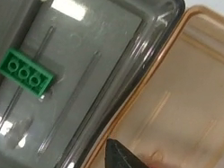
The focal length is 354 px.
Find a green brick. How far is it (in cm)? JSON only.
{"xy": [27, 73], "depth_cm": 21.4}
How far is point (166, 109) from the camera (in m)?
0.216
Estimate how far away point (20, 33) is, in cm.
22.0
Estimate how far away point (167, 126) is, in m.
0.218
